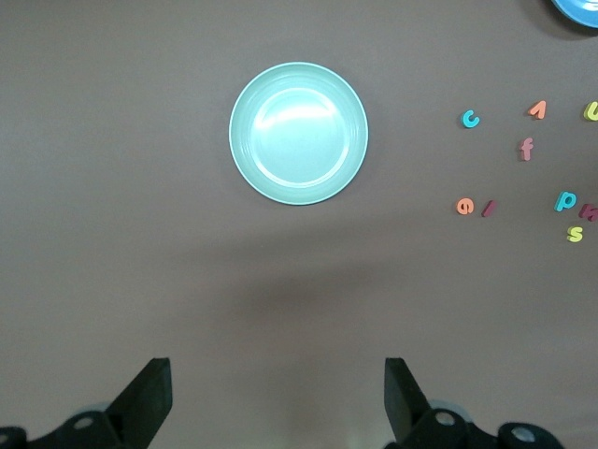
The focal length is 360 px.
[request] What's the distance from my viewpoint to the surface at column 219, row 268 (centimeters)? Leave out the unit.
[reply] 57.4
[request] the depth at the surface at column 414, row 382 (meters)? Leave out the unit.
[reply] 0.125
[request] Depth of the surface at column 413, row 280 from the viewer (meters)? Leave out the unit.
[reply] 0.585
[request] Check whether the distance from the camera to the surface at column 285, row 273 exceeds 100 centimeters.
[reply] no
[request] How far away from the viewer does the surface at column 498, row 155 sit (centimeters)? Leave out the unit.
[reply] 55.0
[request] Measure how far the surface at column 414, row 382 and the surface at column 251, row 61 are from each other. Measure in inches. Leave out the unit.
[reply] 19.7
